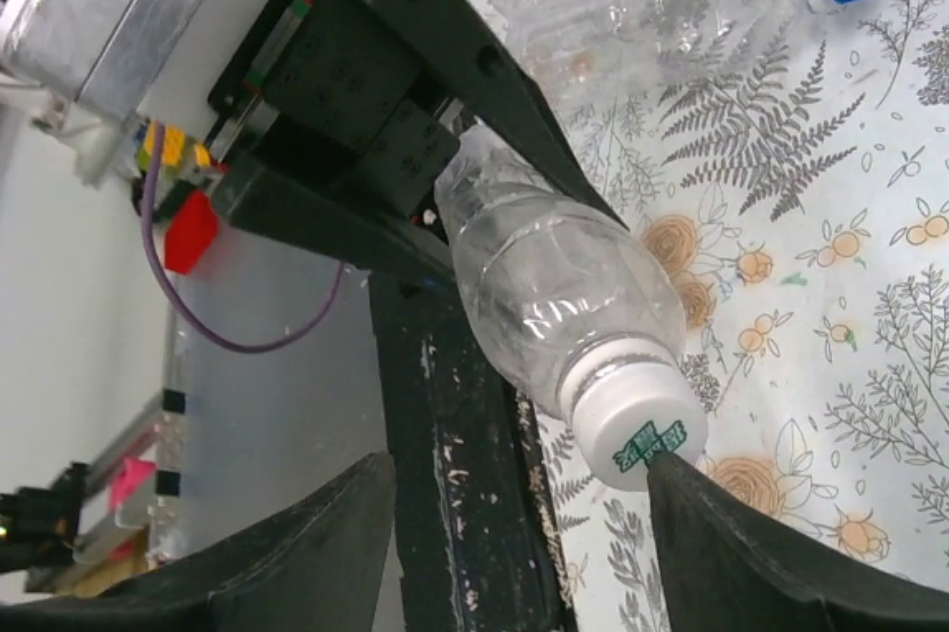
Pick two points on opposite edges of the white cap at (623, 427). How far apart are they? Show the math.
True span: about 2.8 cm
Endpoints: (582, 450), (692, 389)
Apparent span = sqrt((692 - 582)^2 + (450 - 389)^2) = 126 px
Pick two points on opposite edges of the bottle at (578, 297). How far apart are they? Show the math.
True span: about 5.4 cm
Endpoints: (500, 371), (638, 243)
Apparent span = sqrt((638 - 500)^2 + (371 - 243)^2) = 188 px
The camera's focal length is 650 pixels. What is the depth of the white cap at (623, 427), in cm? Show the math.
Distance from the camera = focal length * true span / apparent span = 650 * 2.8 / 126 = 14.4 cm
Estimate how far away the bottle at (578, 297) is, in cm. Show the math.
Distance from the camera = focal length * true span / apparent span = 650 * 5.4 / 188 = 18.7 cm
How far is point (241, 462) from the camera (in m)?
0.661
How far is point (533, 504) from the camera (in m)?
0.404
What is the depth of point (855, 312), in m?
0.290
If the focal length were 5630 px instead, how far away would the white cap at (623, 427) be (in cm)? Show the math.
Distance from the camera = focal length * true span / apparent span = 5630 * 2.8 / 126 = 125.1 cm
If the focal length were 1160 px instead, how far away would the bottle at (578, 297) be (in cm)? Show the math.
Distance from the camera = focal length * true span / apparent span = 1160 * 5.4 / 188 = 33.3 cm
